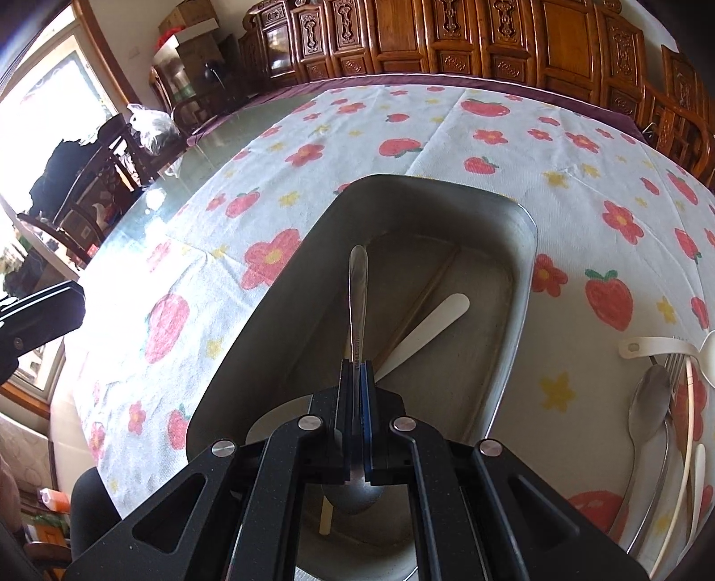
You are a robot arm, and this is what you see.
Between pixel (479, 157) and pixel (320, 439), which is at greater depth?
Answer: pixel (479, 157)
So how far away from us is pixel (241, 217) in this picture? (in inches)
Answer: 11.3
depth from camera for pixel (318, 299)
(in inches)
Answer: 7.0
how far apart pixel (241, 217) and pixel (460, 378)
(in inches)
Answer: 10.9
